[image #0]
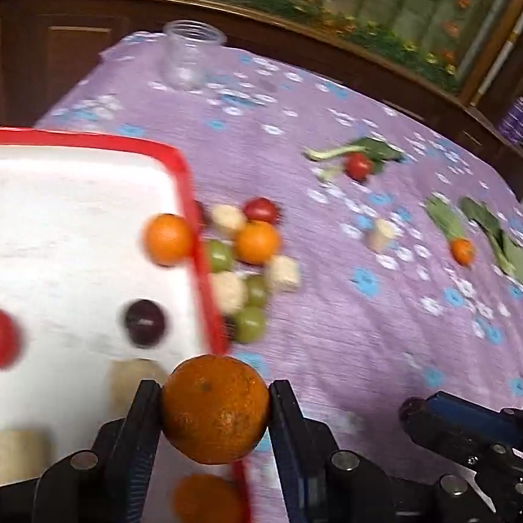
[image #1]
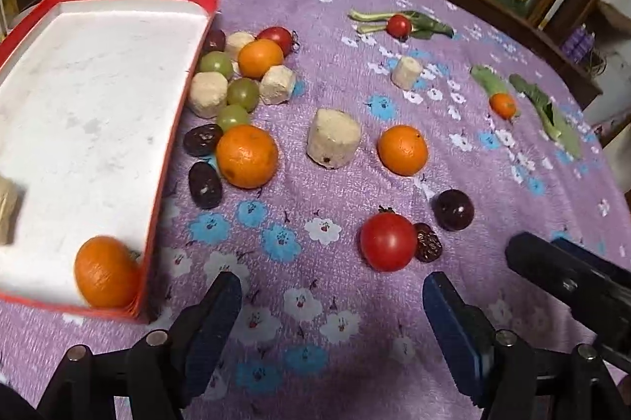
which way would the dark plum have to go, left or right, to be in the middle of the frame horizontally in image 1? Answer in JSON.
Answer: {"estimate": "left"}
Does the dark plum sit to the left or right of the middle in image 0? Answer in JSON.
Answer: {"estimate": "left"}
